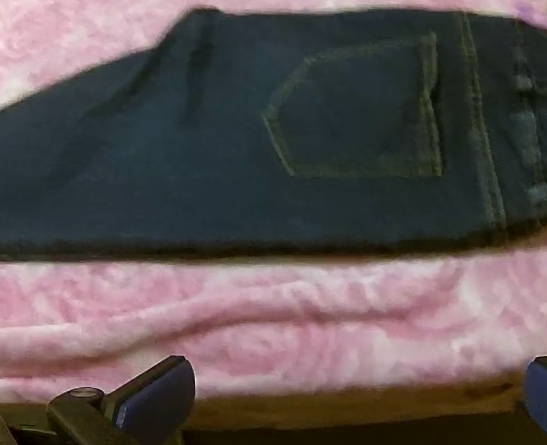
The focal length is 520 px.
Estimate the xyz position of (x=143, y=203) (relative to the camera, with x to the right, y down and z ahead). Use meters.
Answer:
(-0.108, -0.016, 0.424)

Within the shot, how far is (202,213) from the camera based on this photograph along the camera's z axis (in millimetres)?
407

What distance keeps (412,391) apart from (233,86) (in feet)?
0.959

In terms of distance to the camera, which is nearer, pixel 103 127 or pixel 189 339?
pixel 189 339

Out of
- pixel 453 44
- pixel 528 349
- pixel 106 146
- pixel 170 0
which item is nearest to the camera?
pixel 528 349

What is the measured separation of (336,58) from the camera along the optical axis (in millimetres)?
429

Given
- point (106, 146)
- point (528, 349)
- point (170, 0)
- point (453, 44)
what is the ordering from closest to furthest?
point (528, 349) → point (453, 44) → point (106, 146) → point (170, 0)

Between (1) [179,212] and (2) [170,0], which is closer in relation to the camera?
(1) [179,212]

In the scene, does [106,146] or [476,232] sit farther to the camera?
[106,146]

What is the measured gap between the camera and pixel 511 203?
33.9 centimetres

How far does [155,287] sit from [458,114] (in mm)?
269

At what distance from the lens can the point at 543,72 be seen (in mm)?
370

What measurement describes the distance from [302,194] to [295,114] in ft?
0.239

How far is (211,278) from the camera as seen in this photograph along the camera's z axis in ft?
1.305

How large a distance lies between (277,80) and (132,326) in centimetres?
23.4

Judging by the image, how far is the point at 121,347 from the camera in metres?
0.377

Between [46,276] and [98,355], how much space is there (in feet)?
0.307

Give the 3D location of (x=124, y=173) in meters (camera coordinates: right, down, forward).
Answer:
(-0.131, -0.042, 0.445)

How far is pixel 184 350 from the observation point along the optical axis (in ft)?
1.239

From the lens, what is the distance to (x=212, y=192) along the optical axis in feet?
1.360

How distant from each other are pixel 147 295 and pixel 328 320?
5.62 inches

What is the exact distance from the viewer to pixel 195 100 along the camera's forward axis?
1.496 feet

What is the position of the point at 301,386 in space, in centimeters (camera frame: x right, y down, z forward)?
(1.8, 11.6, 36.1)
